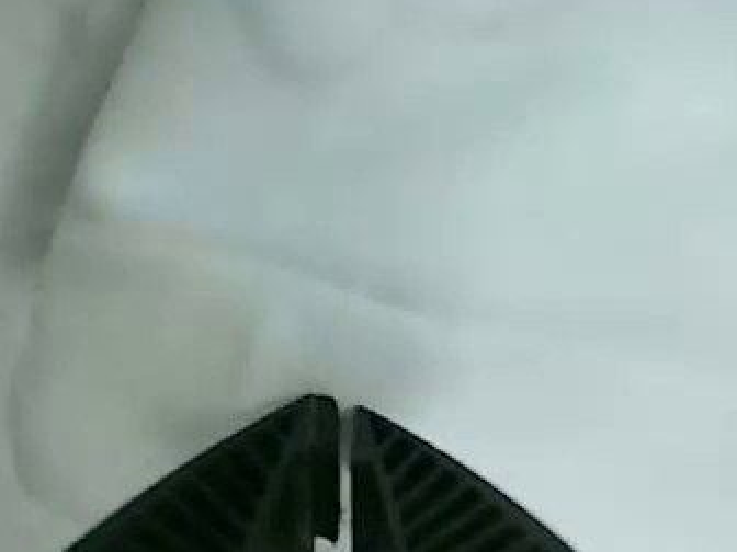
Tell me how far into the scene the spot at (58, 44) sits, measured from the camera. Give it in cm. About 14.0 cm
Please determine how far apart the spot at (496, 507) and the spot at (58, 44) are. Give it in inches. About 3.4 in
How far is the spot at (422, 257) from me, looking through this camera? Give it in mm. About 148 mm
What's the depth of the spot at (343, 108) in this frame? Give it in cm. About 14.1 cm
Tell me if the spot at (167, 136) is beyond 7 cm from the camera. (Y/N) Y
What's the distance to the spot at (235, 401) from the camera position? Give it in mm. About 152 mm
